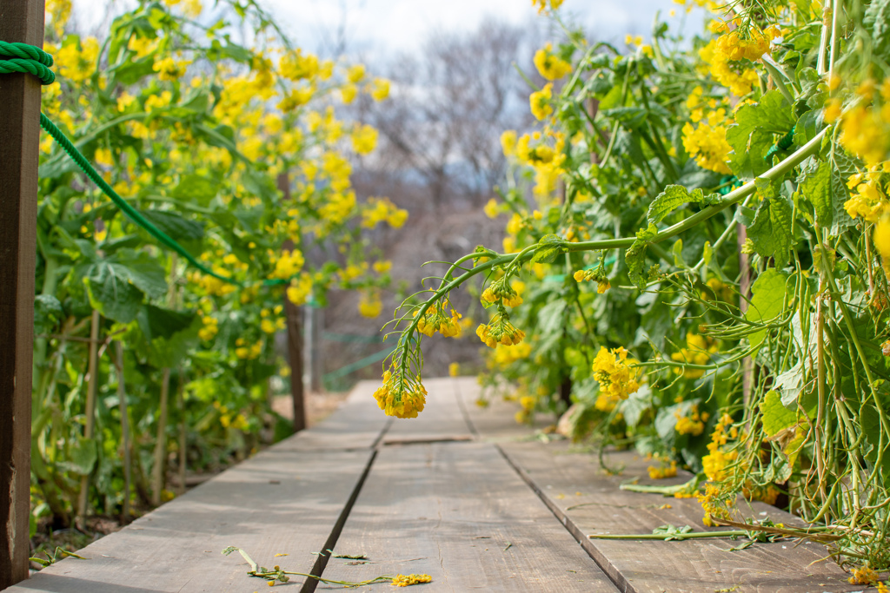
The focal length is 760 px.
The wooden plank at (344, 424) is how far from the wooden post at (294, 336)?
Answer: 0.29m
